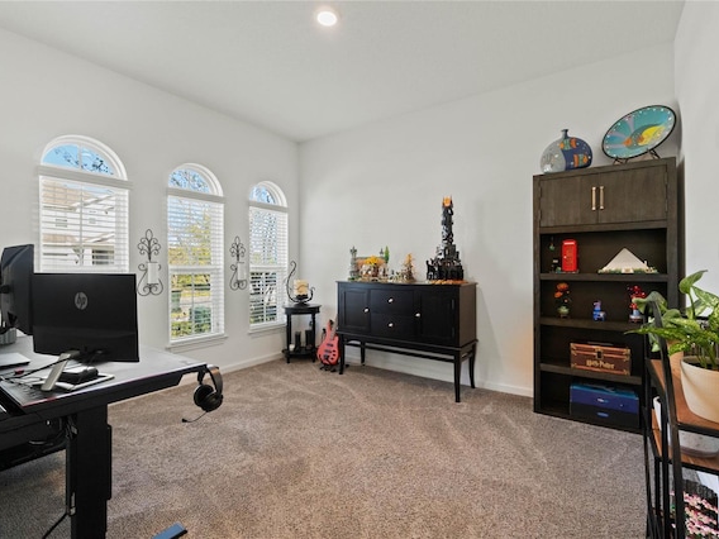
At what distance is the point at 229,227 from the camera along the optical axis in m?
4.27

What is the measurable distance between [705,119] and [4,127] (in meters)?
4.62

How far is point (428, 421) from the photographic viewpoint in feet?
9.40

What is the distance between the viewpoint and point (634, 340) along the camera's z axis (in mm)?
2876

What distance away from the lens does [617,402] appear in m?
2.67

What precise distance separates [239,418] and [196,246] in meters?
1.97

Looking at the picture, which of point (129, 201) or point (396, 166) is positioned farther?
point (396, 166)

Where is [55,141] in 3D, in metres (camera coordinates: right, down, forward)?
(-2.49, -1.05, 3.04)

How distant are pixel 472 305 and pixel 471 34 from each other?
92.1 inches

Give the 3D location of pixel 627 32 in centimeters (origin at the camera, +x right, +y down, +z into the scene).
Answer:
(202, -179, 266)

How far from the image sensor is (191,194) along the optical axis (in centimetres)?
392

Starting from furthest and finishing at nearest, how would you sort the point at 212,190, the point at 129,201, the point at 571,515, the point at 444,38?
the point at 212,190
the point at 129,201
the point at 444,38
the point at 571,515

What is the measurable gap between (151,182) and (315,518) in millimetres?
3310

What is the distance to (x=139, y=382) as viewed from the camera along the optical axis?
1558mm

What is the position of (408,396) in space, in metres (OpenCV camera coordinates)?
(0.47, 1.21, 3.41)

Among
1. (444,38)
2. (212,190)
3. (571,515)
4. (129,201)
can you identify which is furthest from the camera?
(212,190)

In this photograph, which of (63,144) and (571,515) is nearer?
(571,515)

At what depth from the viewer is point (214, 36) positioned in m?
2.81

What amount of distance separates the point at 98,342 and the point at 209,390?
0.50 meters

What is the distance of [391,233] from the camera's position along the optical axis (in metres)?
4.25

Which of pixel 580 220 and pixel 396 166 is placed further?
pixel 396 166

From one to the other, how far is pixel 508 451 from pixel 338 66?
3331mm

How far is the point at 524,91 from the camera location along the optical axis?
11.1ft
